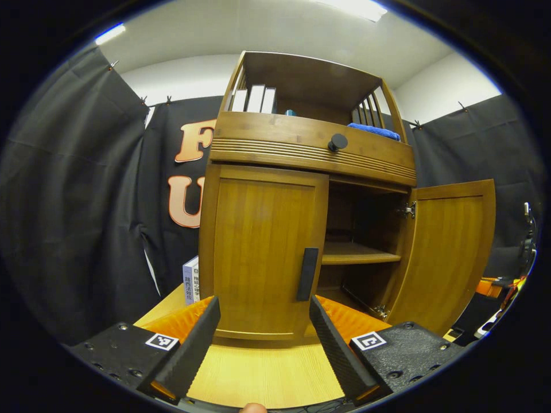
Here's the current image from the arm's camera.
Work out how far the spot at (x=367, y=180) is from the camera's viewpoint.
39.6 cm
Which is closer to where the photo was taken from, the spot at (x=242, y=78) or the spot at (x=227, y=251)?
the spot at (x=227, y=251)
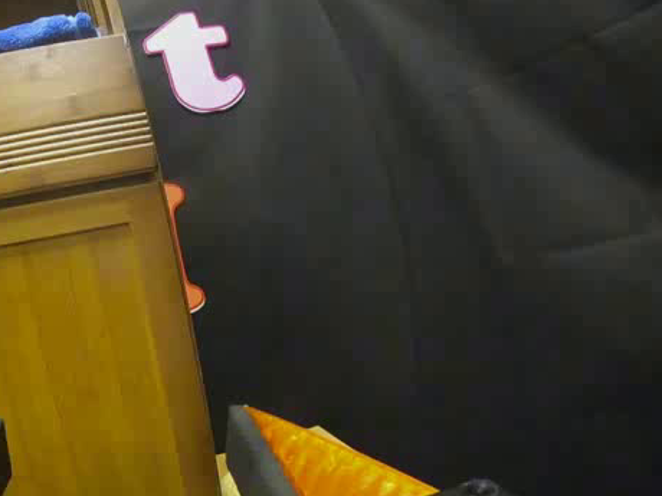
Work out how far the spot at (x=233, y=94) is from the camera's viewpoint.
94.8 cm
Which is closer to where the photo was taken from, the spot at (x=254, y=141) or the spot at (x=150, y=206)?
the spot at (x=150, y=206)
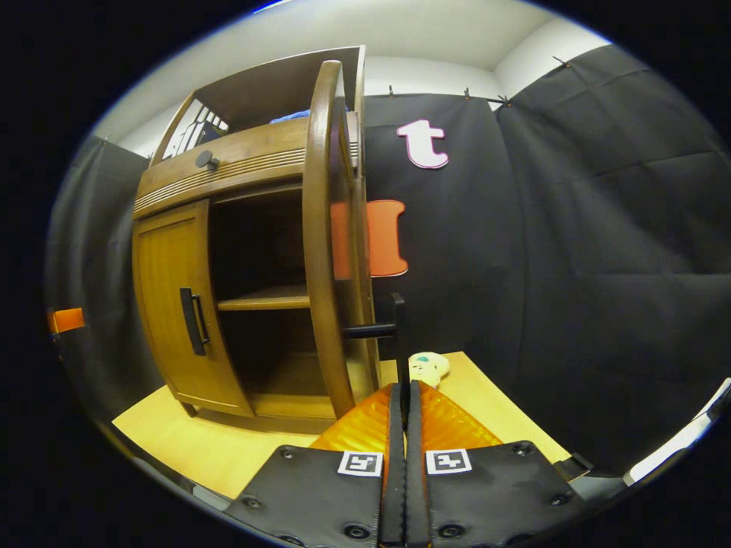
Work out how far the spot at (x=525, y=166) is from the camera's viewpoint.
74.0 cm
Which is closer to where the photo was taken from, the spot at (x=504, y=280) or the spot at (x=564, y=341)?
the spot at (x=564, y=341)
